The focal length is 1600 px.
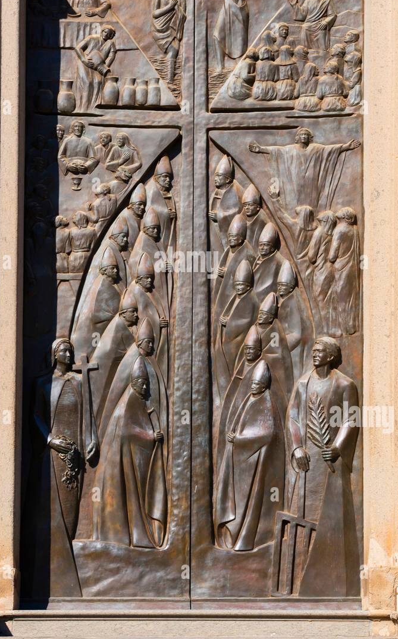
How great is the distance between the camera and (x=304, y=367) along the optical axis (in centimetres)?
1092

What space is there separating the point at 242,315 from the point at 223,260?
0.41 metres

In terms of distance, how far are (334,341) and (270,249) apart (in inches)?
30.2

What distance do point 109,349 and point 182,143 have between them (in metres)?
1.54

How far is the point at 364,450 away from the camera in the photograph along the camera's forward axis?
10.7 meters

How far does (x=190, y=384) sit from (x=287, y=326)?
2.53 ft

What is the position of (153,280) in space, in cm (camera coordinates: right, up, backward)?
(-31, 27, -1100)

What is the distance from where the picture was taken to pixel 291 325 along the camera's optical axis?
1095 cm

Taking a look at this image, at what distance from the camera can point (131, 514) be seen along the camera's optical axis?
10772 mm

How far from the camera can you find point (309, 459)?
35.4 ft

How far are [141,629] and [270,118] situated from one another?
11.8 feet

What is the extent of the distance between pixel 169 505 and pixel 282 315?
1500 millimetres

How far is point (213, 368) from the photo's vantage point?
10.9 meters

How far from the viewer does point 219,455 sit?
10.9 meters

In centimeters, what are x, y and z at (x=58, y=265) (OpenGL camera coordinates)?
(-97, 37, -1102)

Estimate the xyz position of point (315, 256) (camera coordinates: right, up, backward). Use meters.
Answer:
(0.80, 0.43, -10.99)

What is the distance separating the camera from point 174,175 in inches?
439

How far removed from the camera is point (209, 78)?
11.2 meters
